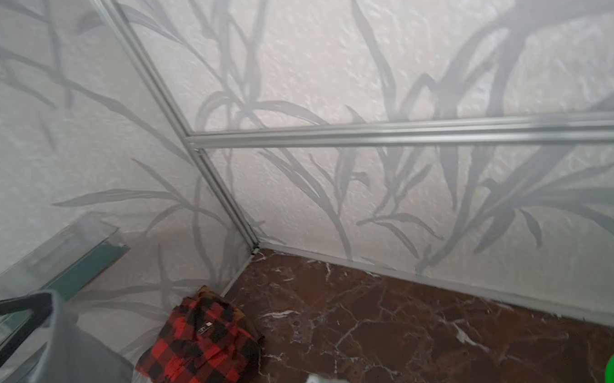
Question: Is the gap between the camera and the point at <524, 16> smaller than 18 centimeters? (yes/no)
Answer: no

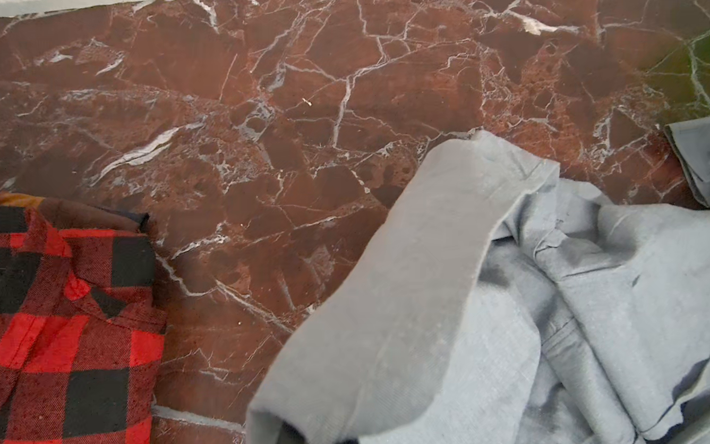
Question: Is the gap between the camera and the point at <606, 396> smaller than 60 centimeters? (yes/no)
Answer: yes

